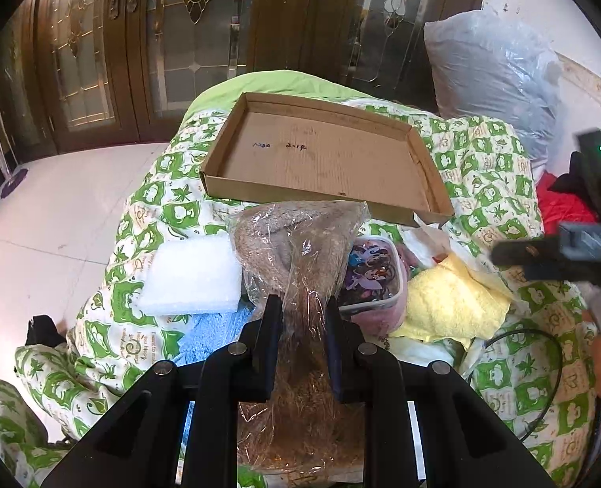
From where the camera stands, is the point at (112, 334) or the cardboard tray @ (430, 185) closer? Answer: The point at (112, 334).
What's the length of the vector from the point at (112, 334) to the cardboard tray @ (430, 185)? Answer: Around 0.417m.
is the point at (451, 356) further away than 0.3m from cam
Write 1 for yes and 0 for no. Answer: 0
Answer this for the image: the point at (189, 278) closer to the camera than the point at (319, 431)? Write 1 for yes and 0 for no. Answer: 0
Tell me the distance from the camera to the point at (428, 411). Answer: Around 0.052m.
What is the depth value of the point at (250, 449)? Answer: 0.077m or so.
